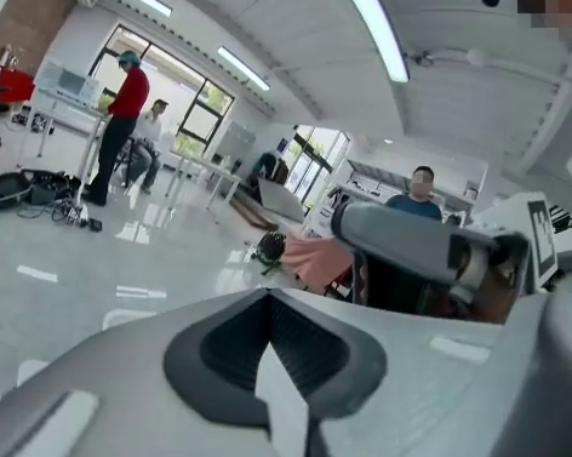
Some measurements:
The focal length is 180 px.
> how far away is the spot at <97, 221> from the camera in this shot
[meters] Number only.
1.01
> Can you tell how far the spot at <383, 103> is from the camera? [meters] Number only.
2.31
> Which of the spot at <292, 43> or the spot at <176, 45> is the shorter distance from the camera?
spot at <292, 43>
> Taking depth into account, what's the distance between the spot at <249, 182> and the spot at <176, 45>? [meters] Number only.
4.08
